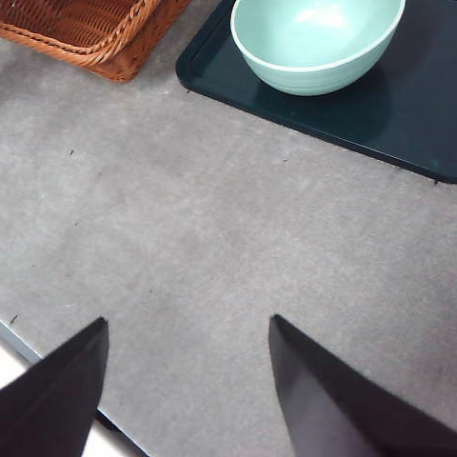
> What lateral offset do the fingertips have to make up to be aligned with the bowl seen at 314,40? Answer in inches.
right: 4.2 inches
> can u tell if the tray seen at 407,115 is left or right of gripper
right
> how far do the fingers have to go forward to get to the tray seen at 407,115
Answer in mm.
219 millimeters
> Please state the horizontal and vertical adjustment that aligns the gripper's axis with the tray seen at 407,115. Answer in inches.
right: 6.3 inches, up: 1.3 inches
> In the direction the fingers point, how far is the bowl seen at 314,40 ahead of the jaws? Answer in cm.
29.2 centimeters
